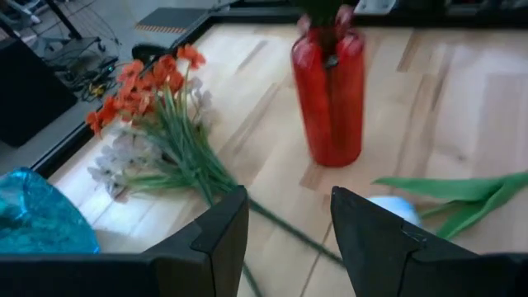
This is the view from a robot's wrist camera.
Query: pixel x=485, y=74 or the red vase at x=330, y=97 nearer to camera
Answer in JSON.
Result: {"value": "red vase at x=330, y=97"}
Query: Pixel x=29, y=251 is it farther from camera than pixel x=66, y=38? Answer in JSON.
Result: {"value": false}
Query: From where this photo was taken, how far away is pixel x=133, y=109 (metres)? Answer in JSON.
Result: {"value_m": 0.311}
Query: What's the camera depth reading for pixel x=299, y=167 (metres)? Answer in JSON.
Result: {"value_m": 0.262}
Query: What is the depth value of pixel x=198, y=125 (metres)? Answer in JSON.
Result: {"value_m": 0.315}
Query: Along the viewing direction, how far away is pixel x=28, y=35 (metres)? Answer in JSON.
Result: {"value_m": 2.860}
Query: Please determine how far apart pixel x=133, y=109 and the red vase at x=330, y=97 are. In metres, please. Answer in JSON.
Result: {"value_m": 0.233}
